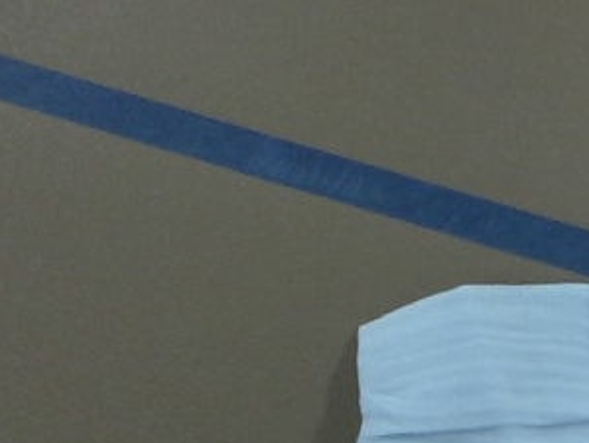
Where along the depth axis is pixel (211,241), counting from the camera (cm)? I'd say 19.1 cm.
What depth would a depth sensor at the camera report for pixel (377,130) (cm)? Looks like 19.6 cm.
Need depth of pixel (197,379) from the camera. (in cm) Around 18.2 cm.
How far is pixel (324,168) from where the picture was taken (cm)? Estimated at 19.4 cm.
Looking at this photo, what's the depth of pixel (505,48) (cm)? Looks like 20.0 cm.
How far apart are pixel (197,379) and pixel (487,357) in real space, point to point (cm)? That's roughly 5.6 cm.
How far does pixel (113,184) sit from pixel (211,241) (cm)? Straight line: 2.4 cm.
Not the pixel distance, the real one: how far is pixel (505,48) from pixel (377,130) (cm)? approx 3.5 cm
